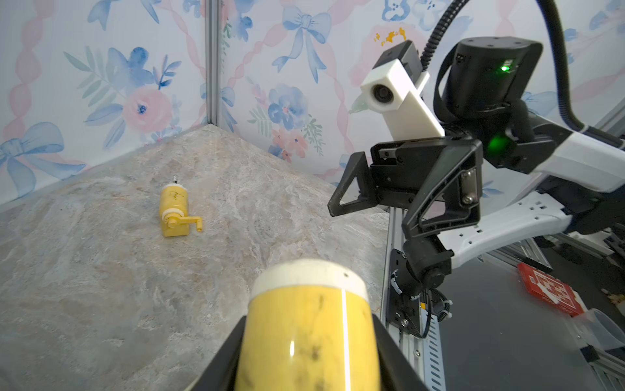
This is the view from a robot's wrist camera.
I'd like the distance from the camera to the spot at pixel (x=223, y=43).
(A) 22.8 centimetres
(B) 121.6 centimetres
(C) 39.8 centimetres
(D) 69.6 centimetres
(D)
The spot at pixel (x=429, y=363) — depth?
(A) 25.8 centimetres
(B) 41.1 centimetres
(B)
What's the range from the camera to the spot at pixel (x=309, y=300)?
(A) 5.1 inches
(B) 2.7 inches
(B)
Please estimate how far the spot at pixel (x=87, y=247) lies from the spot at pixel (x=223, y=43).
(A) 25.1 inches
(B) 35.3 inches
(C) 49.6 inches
(A)
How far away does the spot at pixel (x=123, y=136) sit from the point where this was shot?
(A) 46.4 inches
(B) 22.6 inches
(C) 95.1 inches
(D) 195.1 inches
(B)
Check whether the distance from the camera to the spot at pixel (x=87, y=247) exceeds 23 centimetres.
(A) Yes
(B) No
(A)
